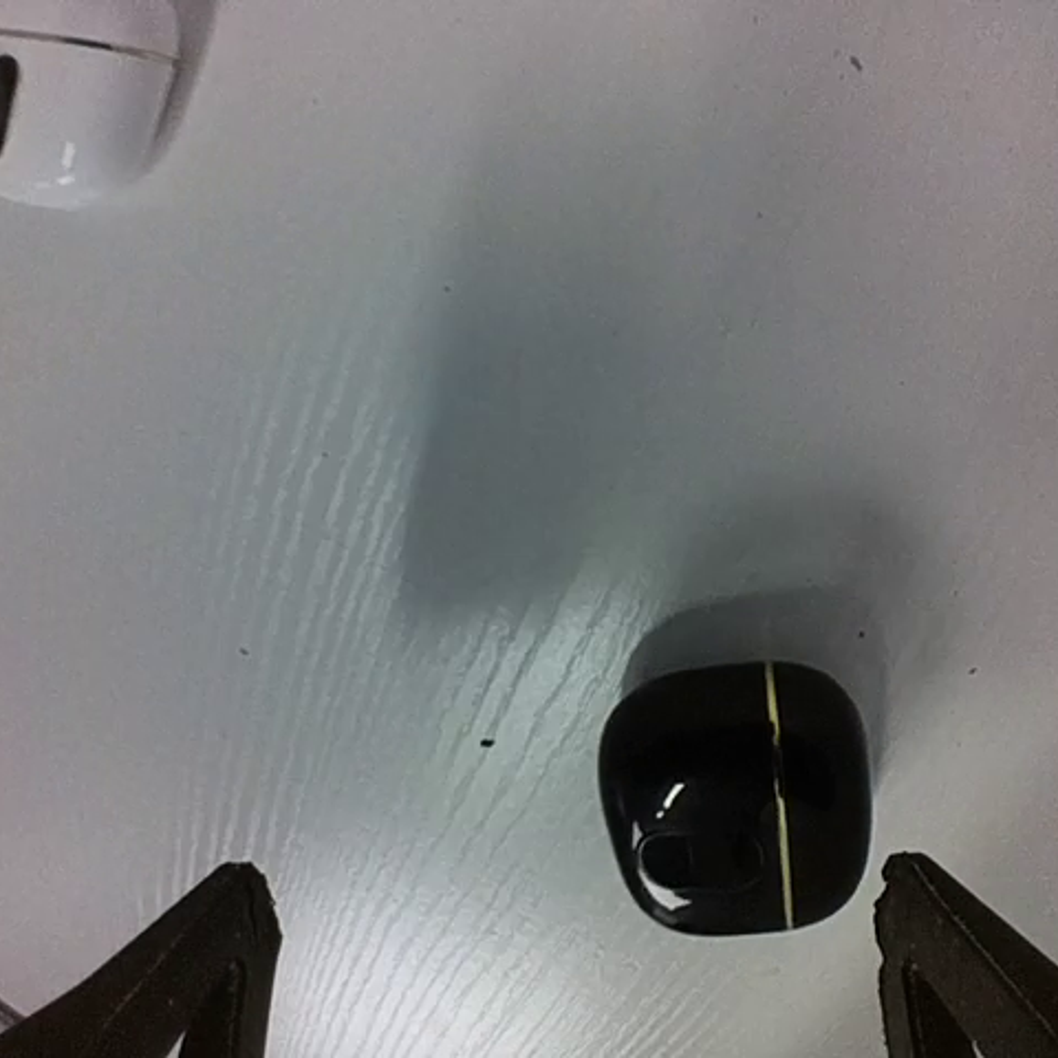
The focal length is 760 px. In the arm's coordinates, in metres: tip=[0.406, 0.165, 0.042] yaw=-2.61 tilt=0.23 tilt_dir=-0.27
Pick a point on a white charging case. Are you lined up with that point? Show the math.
White charging case: at (58, 82)
Where the gripper would land: (598, 810)
Gap right in the image ≈ -0.085 m
Gap up in the image ≈ 0.121 m
Image right, in the arm's axes = (cos(yaw), sin(yaw)) = (cos(-2.61), sin(-2.61)) = (-0.862, -0.507)
Image up, in the arm's axes = (-sin(yaw), cos(yaw)) = (0.507, -0.862)
Move = gap right × image right + gap up × image up = -0.085 × (-0.862, -0.507) + 0.121 × (0.507, -0.862) = (0.135, -0.061) m
Target = tip + move = (0.406, 0.165) + (0.135, -0.061) = (0.541, 0.104) m
Length of the move = √(0.135² + (-0.061)²) = 0.148 m
Lined up (within 0.02 m)? 0.148 ≥ 0.02, so no
